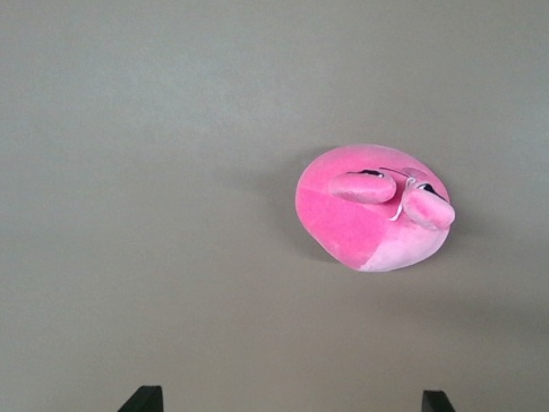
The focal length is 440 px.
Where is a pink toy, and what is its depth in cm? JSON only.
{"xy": [370, 202], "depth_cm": 41.9}
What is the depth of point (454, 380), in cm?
63.3
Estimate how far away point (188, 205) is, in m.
0.612
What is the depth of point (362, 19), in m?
0.553
